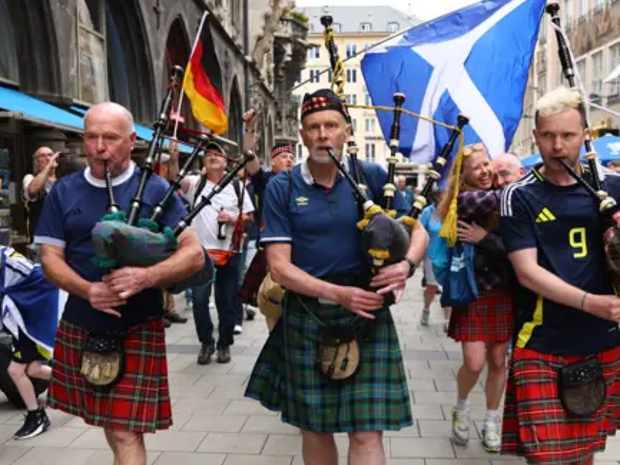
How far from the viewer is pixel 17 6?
373 inches

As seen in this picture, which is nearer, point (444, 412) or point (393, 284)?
point (393, 284)

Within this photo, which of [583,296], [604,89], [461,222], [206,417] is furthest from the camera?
[604,89]

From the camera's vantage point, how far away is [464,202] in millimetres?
3947

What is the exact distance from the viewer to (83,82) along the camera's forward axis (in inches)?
453

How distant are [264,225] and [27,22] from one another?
8248 millimetres

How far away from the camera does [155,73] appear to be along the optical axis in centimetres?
1410

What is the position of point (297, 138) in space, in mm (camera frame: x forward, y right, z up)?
(45475, -869, 6505)

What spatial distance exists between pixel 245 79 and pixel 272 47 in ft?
32.3

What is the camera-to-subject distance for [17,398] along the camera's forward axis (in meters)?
4.86

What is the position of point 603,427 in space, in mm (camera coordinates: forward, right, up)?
(2573, 1176, -780)

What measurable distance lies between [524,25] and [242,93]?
2133 centimetres

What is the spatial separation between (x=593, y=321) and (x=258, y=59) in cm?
2694

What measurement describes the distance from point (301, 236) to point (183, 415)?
8.21ft

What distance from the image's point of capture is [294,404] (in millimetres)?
2787

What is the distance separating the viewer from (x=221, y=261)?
6247mm

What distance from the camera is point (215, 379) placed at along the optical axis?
566 cm

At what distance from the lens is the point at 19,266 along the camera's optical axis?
4.44 metres

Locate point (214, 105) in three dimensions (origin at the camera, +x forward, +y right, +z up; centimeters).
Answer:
(428, -62, 82)

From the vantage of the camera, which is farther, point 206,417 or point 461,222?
point 206,417

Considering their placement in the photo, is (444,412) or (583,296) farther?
(444,412)

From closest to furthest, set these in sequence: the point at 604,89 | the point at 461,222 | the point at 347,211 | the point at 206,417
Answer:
1. the point at 347,211
2. the point at 461,222
3. the point at 206,417
4. the point at 604,89

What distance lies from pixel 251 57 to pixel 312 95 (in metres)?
24.7
